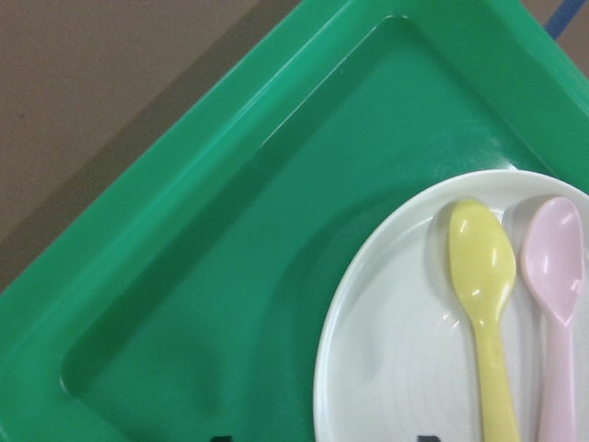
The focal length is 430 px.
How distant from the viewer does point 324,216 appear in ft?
0.60

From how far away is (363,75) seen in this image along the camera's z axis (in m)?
0.19

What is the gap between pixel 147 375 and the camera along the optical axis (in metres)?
0.16

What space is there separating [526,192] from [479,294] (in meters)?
0.05

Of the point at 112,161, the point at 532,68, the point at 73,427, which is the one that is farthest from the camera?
the point at 532,68

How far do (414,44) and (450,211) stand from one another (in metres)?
0.08

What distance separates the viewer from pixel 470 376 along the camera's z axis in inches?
7.20

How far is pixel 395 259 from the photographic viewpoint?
18.1 centimetres

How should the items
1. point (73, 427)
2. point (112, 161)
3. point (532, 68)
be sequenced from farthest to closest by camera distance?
point (532, 68) → point (112, 161) → point (73, 427)

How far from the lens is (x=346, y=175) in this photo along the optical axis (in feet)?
0.62

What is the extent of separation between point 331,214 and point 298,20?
77mm

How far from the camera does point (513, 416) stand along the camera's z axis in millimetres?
180

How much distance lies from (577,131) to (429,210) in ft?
0.26

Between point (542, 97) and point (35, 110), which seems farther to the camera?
point (542, 97)

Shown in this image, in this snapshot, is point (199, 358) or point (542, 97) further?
point (542, 97)

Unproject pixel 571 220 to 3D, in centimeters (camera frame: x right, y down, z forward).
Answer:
(12.3, -0.1, 18.9)

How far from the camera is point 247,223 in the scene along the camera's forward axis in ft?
0.57

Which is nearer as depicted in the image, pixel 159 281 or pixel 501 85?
pixel 159 281

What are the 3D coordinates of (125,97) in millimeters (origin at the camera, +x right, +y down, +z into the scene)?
(-66, -49, 167)

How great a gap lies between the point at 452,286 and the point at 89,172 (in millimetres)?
155

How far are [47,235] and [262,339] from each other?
90 mm

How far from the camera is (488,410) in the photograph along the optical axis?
179 mm

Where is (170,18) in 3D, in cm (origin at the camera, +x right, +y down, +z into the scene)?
(-5.1, -8.4, 17.5)
